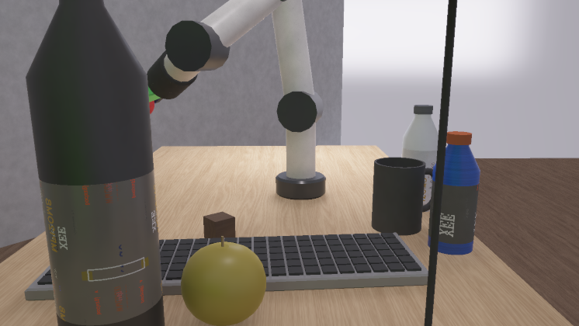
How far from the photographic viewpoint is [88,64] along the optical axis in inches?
13.03

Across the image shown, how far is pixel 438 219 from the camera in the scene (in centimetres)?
36.3

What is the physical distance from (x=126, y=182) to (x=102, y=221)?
34 millimetres

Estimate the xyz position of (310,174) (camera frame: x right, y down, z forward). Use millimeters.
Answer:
(39, 21, 846)

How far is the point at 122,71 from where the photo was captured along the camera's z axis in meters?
0.34

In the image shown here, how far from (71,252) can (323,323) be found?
233 millimetres

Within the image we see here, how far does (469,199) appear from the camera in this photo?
58.3cm

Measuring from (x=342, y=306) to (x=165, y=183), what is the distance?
0.57 meters

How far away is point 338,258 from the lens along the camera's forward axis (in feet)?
1.79

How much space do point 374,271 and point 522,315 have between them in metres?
0.15

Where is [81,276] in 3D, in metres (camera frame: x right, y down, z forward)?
(-0.161, 0.088, 0.358)

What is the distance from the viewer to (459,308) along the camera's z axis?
468 millimetres

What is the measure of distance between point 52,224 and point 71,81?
11.2 centimetres

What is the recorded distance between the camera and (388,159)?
0.71m

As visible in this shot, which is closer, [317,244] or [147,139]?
[147,139]

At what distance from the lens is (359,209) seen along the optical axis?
2.551 feet

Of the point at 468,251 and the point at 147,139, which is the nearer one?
the point at 147,139

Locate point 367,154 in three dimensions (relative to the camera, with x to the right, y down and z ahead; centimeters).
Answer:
(20.7, -2.3, 123.8)

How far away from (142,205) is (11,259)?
1.073 feet

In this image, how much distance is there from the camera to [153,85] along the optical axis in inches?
30.49
